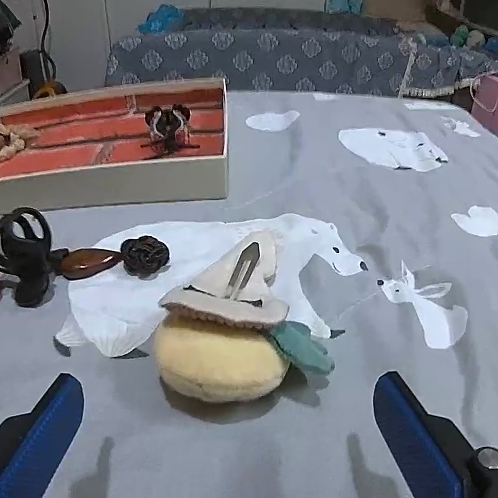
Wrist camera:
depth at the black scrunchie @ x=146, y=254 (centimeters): 22.3
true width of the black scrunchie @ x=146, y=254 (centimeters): 2.7
